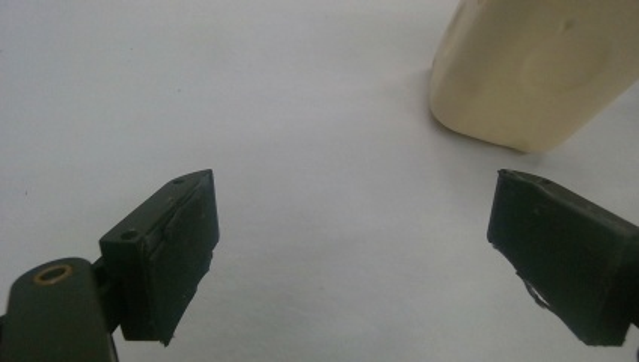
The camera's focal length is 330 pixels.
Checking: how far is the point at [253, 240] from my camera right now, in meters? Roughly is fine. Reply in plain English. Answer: The camera is separated from the point at [253, 240] by 0.15 meters.
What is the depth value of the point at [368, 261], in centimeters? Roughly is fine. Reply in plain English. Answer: The z-distance from the camera to the point at [368, 261] is 15 centimeters.
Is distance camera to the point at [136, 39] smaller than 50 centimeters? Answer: Yes.
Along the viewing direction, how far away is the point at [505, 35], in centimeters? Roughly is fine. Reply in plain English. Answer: The camera is separated from the point at [505, 35] by 15 centimeters.
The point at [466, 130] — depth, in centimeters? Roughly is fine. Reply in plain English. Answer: From the viewpoint of this photo, the point at [466, 130] is 19 centimeters away.
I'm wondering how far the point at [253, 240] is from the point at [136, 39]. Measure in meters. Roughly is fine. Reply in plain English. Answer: The estimated distance from the point at [253, 240] to the point at [136, 39] is 0.17 meters.
